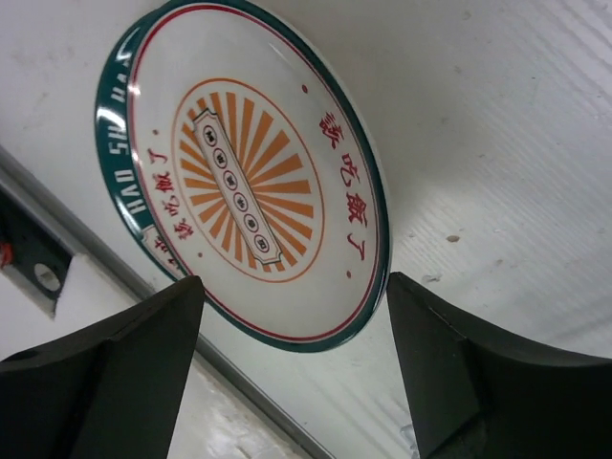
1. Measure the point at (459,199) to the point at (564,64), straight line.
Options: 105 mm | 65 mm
65 mm
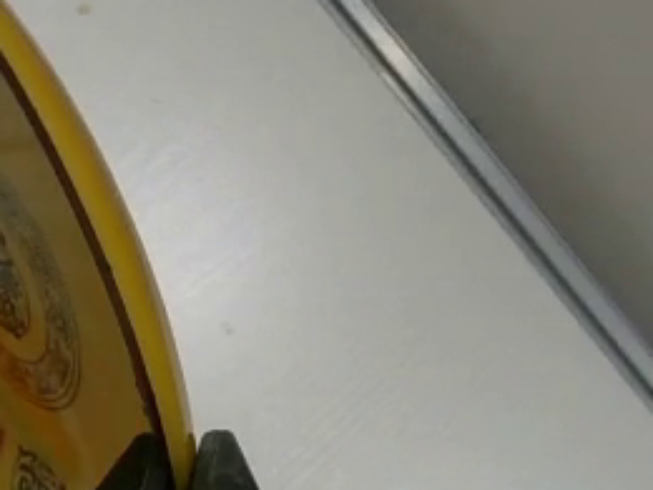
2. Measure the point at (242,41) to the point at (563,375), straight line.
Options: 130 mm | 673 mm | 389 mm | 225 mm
225 mm
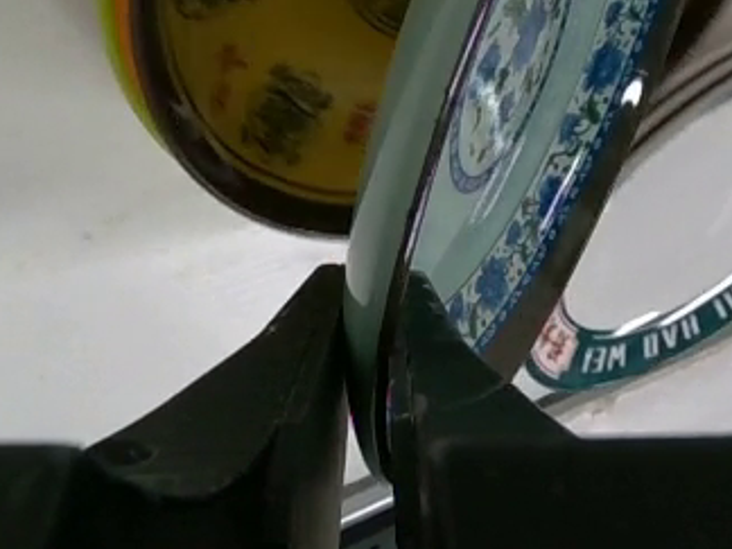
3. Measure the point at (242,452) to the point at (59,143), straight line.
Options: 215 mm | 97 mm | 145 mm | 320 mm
145 mm
